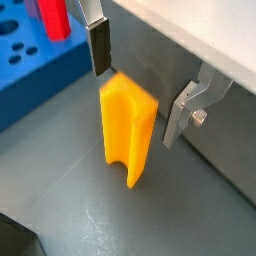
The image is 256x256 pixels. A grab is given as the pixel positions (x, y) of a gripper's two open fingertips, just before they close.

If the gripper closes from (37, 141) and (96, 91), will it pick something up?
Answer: No

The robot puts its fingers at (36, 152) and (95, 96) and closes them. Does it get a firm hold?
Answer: No

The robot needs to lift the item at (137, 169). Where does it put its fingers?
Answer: [[92, 105], [168, 140]]

